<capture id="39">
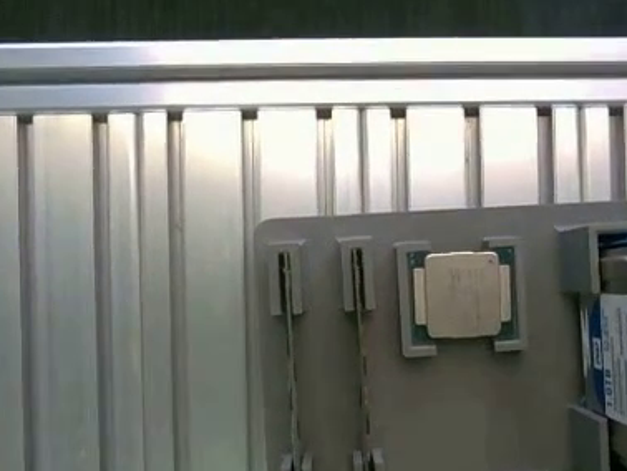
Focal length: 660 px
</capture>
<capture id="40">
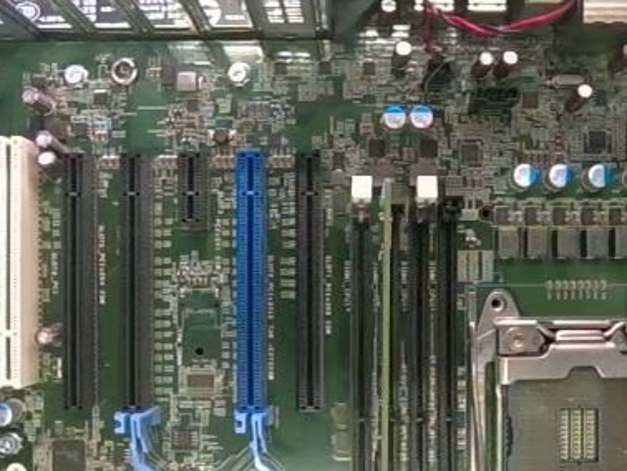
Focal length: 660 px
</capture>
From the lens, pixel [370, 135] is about 24.1 cm away.
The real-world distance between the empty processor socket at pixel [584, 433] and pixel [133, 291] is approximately 17.1 cm.
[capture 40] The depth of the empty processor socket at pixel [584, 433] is 22.6 cm.
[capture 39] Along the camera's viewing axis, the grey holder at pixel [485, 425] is 33.3 cm out.
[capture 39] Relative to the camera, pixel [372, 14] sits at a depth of 125.2 cm.
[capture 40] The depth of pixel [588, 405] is 22.7 cm.
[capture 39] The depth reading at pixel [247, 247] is 35.3 cm.
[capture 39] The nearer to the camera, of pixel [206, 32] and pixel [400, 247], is pixel [400, 247].
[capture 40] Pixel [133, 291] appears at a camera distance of 23.8 cm.
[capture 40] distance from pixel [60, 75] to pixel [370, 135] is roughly 11.6 cm
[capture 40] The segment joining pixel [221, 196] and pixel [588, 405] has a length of 15.3 cm.
